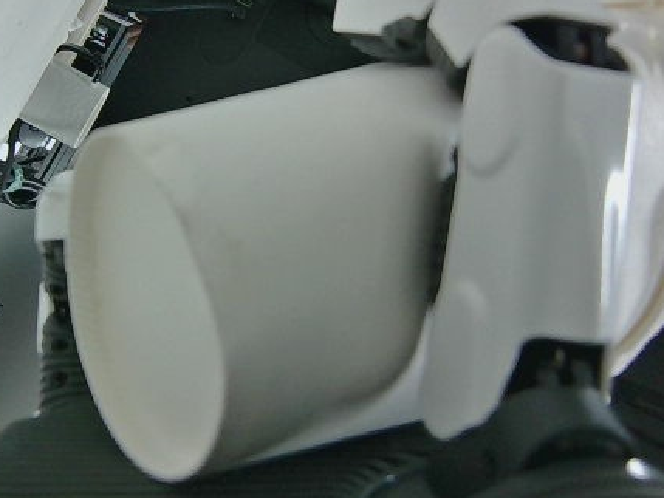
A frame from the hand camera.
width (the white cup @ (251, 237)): 6 cm
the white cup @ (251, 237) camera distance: 10 cm
